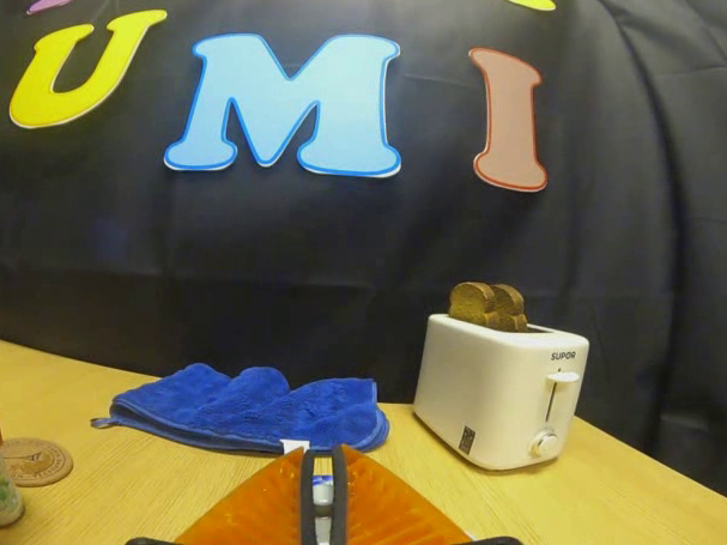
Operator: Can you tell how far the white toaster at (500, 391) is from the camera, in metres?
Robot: around 0.336 m
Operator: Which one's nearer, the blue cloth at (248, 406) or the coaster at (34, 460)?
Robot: the coaster
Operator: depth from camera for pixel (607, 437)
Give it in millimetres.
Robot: around 389 mm
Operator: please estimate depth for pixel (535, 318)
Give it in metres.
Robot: around 0.591 m
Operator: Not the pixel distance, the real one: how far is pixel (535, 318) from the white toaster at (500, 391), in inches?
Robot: around 11.9 in
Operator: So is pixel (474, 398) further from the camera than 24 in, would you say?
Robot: no
